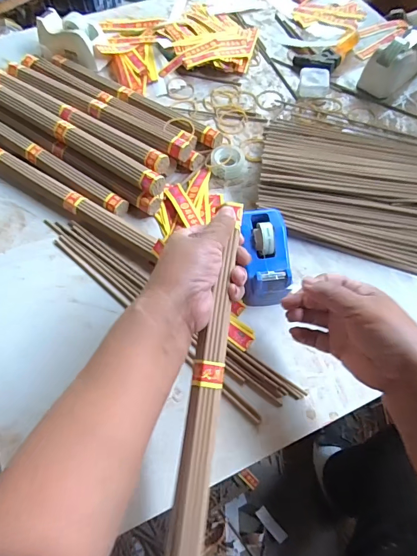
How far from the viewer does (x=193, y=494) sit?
0.944ft

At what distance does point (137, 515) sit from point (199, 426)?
115mm

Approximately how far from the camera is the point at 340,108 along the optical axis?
592 mm

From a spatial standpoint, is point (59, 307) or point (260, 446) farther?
point (59, 307)

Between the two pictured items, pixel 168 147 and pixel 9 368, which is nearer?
pixel 9 368

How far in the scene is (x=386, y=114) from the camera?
0.58 meters

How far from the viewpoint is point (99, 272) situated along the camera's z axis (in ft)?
1.48

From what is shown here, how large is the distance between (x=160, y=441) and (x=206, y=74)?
0.55 metres

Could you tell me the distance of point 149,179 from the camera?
0.46 meters

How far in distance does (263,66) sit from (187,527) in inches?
25.69

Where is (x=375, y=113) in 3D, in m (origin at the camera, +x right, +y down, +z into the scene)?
(0.257, -0.253, 0.588)

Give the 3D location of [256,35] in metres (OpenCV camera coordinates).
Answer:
(0.085, -0.430, 0.677)

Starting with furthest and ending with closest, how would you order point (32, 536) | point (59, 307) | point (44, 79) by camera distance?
point (44, 79)
point (59, 307)
point (32, 536)

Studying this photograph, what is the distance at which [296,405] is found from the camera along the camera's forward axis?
1.253ft

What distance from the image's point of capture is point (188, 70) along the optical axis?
2.021 ft

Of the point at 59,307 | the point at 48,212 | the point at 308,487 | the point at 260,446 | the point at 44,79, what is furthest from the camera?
the point at 308,487

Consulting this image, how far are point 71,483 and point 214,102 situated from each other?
54.9cm

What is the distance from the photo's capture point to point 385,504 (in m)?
0.39

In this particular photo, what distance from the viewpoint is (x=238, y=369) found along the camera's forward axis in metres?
0.40

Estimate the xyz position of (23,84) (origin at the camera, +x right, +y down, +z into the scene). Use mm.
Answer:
(-268, -281, 554)

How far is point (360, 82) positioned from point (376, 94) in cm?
3.3

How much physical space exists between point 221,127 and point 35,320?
0.38 metres

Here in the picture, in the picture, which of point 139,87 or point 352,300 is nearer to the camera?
point 352,300
